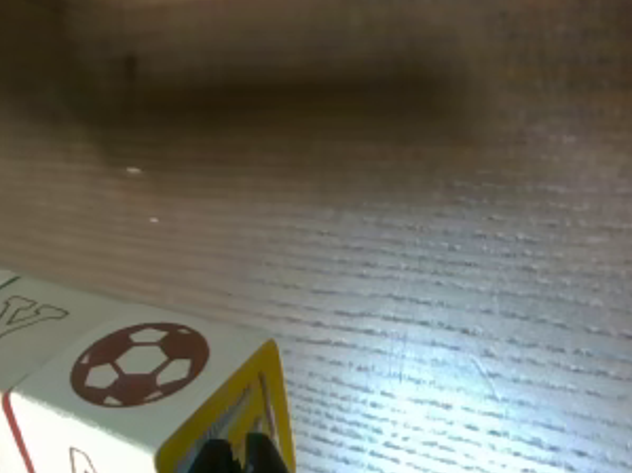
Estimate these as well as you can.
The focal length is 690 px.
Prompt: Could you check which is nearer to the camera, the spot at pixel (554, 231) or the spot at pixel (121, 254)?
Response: spot at pixel (554, 231)

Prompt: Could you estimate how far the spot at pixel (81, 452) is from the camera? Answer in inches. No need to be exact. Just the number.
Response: 4

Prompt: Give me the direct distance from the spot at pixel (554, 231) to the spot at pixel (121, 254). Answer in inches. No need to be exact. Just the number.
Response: 5

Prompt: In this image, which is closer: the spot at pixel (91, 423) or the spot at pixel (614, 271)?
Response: spot at pixel (91, 423)

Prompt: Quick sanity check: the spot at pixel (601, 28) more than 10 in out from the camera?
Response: No

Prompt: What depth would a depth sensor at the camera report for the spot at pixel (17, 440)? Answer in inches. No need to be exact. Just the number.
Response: 4

